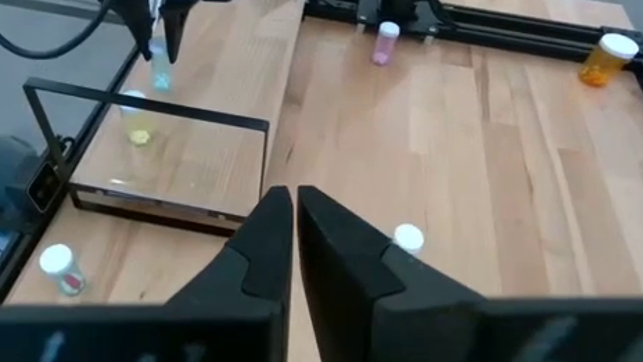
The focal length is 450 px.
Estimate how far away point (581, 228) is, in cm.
49.9
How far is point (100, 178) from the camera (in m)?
0.465
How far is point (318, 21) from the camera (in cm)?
73.5
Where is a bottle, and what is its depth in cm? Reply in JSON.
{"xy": [615, 49], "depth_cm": 61.2}
